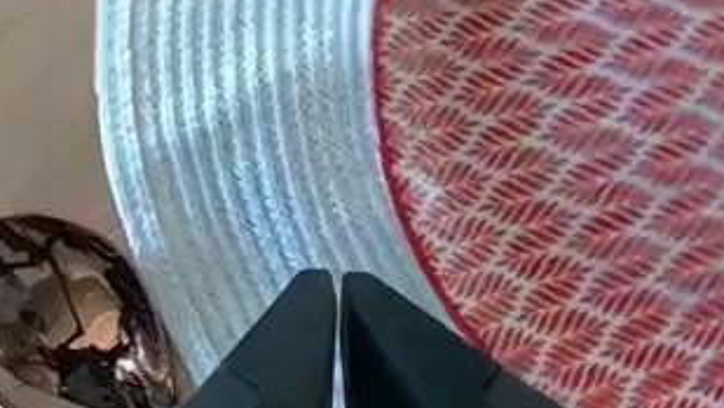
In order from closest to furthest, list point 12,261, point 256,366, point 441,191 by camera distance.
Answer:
point 256,366
point 12,261
point 441,191

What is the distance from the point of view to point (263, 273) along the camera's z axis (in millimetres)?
199

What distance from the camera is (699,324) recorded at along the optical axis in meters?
0.214

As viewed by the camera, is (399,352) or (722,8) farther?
(722,8)

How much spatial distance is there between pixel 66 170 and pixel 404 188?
8.8 cm

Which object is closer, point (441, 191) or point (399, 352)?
point (399, 352)

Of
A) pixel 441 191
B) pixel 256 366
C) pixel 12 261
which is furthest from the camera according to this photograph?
pixel 441 191

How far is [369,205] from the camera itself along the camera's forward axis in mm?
204

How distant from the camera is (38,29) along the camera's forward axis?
7.48 inches

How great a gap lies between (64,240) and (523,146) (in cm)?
11.9

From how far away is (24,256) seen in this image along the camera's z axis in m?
0.166

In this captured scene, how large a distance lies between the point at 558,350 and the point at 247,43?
0.112m

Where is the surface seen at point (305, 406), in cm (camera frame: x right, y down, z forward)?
(-0.5, 1.8, 6.8)

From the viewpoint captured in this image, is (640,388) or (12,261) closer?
(12,261)

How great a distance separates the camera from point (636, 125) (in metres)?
0.213

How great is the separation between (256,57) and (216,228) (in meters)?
0.046

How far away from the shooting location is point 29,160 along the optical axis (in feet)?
0.622

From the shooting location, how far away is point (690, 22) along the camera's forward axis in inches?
8.52

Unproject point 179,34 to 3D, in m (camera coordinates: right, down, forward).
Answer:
(-0.048, -0.045, 0.194)

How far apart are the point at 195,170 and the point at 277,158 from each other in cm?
2.2

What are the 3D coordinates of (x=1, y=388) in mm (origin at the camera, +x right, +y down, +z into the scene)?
(-94, 48, 188)

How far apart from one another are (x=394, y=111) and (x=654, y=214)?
7.7 cm

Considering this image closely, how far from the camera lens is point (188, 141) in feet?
0.639
